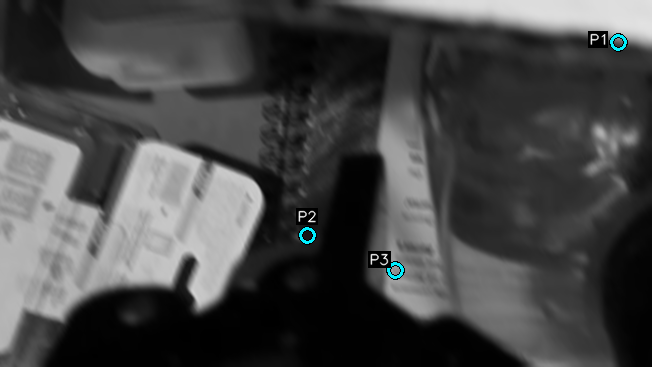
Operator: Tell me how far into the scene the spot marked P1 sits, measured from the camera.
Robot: Depth: 6 centimetres.
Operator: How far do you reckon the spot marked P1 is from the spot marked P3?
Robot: About 24 centimetres apart.
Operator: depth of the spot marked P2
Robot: Depth: 33 centimetres.
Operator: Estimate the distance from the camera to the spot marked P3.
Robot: It's about 30 centimetres away.
